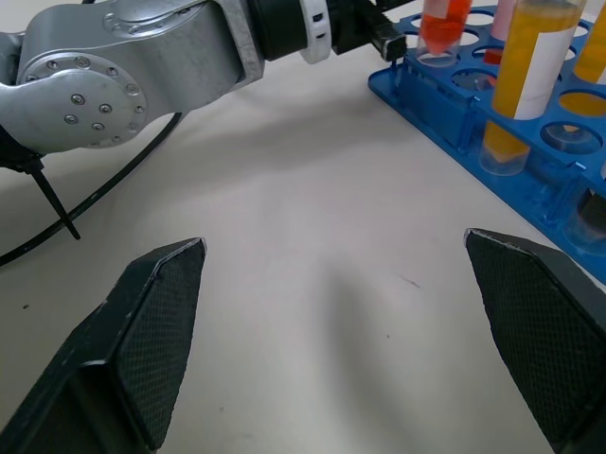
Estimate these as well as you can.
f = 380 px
closer to camera: the surface at (293, 203) or the surface at (532, 65)? Tell me briefly.
It's the surface at (532, 65).

Work out how far the surface at (87, 139) is from the surface at (132, 171). Report lengths in cm. Tell me briefly.
Close to 9.1cm.

Guess how far the surface at (87, 139) is from the lens. Report lengths in cm. Tell me briefly.
Maybe 18.3cm.

Guess how far the surface at (89, 79) is from the lens. Report lengths in cm. Tell me briefly.
I'd estimate 16.3cm.

How much distance separates the camera from the surface at (350, 296)? Report lengths in cm. Tell me briefly.
The depth is 19.0cm.

